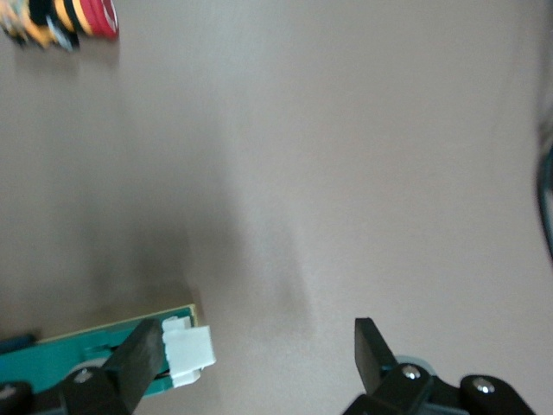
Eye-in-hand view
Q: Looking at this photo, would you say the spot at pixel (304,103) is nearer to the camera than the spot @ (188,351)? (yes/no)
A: no
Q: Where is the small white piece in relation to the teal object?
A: The white piece is at the right end of the teal object.
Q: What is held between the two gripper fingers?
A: Nothing
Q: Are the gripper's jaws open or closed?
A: Open
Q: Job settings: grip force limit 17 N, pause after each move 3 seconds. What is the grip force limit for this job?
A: 17 N
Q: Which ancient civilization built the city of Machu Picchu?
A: The Inca built Machu Picchu.
